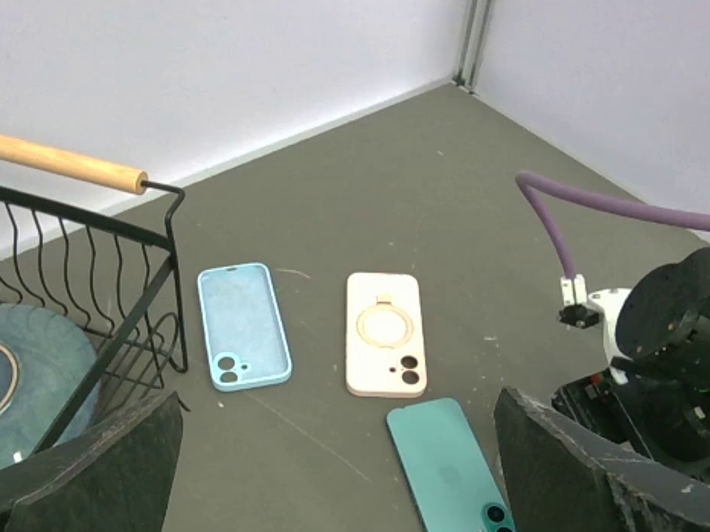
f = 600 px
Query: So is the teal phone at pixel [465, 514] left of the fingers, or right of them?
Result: I'm going with right.
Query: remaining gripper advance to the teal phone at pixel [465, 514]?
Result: Something like 11 cm.
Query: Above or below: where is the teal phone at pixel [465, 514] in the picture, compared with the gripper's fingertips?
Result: The teal phone at pixel [465, 514] appears below the gripper's fingertips in the picture.
